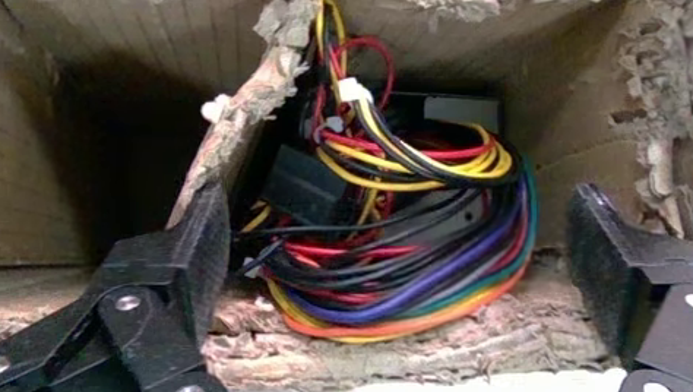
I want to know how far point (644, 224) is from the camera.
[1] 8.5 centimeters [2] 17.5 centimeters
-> 2
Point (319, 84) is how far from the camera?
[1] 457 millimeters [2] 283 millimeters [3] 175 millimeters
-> 3
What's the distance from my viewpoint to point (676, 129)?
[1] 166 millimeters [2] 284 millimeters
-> 1
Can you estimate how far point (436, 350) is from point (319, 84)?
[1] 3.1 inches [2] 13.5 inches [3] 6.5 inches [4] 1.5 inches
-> 1
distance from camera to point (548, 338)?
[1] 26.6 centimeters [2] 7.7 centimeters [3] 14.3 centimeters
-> 3
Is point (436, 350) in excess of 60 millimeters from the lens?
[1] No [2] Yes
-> 2
